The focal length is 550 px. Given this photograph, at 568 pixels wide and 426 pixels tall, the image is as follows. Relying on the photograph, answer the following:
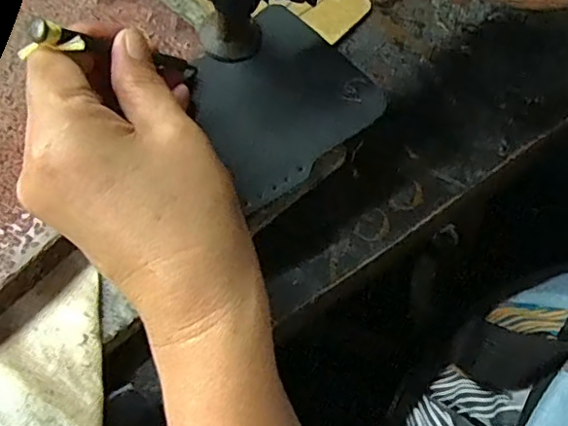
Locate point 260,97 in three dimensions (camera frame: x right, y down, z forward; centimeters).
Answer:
(-1.2, -5.6, 26.8)

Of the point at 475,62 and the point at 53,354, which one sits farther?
the point at 475,62

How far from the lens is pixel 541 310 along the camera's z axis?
0.33 m

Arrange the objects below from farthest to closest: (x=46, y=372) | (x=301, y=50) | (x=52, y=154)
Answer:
(x=301, y=50), (x=46, y=372), (x=52, y=154)

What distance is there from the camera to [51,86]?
0.19 meters

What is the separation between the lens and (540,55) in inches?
12.71

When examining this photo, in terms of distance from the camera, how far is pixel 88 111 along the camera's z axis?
188mm

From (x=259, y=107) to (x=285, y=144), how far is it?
0.075 ft

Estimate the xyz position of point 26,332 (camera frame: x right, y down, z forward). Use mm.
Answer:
(-114, 53, 244)

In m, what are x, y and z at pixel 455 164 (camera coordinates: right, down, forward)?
(0.092, -0.026, 0.297)

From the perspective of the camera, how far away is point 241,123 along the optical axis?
0.26 meters

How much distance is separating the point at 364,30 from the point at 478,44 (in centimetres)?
6.7

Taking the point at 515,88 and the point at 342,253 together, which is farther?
the point at 515,88

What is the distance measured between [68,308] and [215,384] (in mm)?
95

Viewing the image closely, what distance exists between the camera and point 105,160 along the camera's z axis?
7.09 inches

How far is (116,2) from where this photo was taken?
0.29 meters

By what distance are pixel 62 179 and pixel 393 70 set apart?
20.8 cm

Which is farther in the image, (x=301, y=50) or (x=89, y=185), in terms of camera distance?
(x=301, y=50)

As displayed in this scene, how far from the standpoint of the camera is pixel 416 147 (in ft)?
0.99

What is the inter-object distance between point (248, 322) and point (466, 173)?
0.16 meters

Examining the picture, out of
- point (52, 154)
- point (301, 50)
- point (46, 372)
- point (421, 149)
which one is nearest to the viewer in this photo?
point (52, 154)

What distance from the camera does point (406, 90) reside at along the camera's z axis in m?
0.32

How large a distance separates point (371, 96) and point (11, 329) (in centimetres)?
19.7
